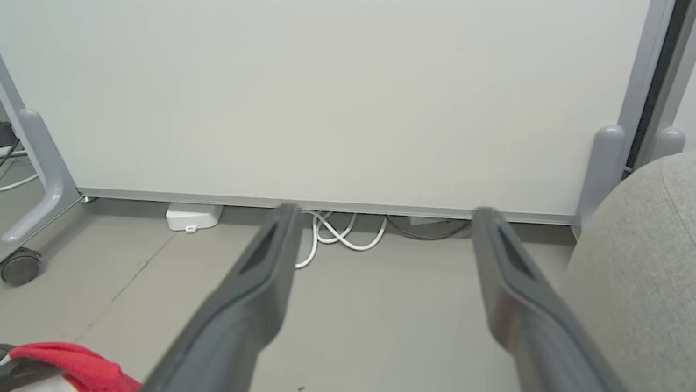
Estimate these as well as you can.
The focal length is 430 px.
> Checking: how far is the pale panel @ x=314, y=33 from my camera right now in centimetres?
That's 59.7 centimetres.
> I'd like the distance from the camera to the surface at x=60, y=357. I need it in centimetres.
Its depth is about 23.0 centimetres.
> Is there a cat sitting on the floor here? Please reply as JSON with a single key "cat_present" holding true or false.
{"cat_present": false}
> Estimate depth: the surface at x=122, y=67. I need it in centimetres.
Somewhere near 69.6 centimetres.
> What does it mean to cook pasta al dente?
Cooked but still firm to the bite
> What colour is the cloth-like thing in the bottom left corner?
Mostly bright red
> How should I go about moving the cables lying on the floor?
Lift them gently without yanking, so that nothing they're connected to gets pulled loose.
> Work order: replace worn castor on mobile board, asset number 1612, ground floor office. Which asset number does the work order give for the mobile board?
1612
